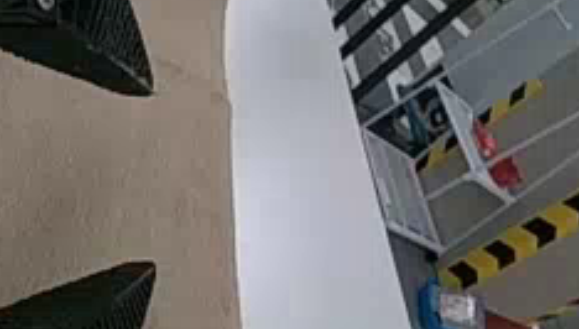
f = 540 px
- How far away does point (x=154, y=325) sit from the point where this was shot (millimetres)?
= 267
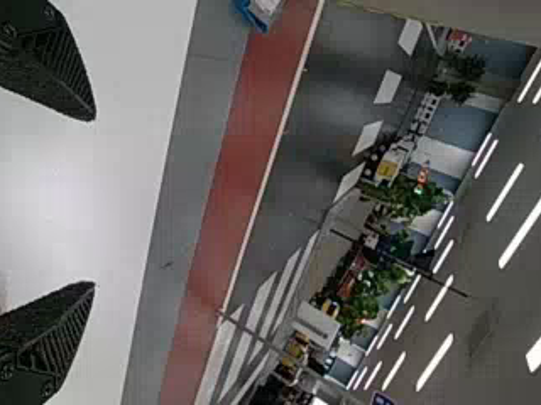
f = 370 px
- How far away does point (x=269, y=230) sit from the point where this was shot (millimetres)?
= 3994
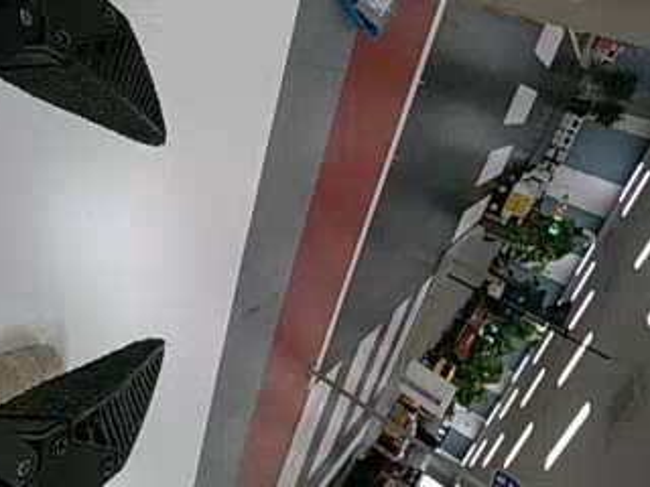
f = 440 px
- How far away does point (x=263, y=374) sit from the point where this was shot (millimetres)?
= 2812
